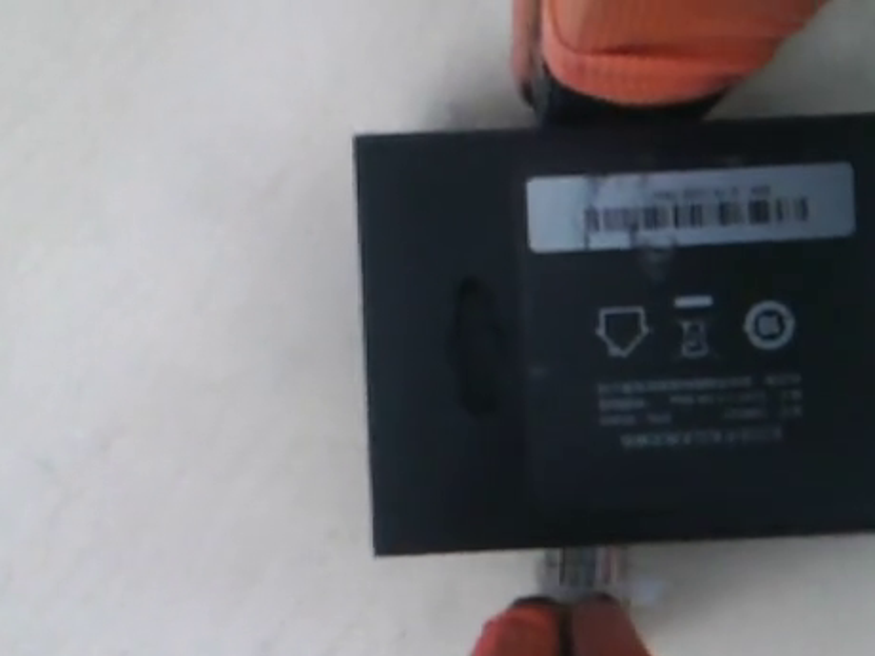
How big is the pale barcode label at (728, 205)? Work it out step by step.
True span ~ 3.6 cm
Edges: (527, 215), (852, 200)
Span in pixels = sqrt((852 - 527)**2 + (215 - 200)**2) = 325 px
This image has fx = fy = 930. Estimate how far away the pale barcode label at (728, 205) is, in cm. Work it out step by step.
Distance = focal length * true span / span in pixels = 930 * 3.6 / 325 = 10.3 cm
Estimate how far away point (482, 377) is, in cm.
10.3
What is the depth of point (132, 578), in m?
0.133
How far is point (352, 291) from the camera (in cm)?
13.3
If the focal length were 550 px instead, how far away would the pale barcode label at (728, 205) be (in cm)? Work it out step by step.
Distance = focal length * true span / span in pixels = 550 * 3.6 / 325 = 6.1 cm
